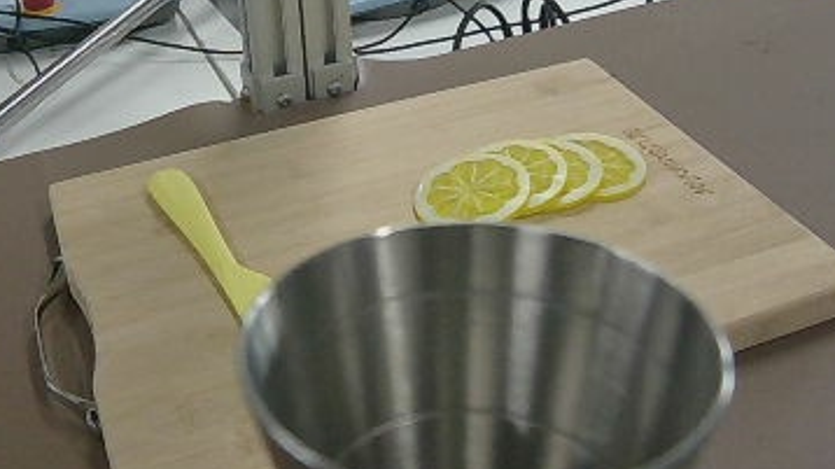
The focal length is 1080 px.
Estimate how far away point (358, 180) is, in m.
0.561
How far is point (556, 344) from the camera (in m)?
0.161
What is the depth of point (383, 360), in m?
0.160
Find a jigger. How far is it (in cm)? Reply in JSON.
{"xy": [486, 400], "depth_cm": 16.5}
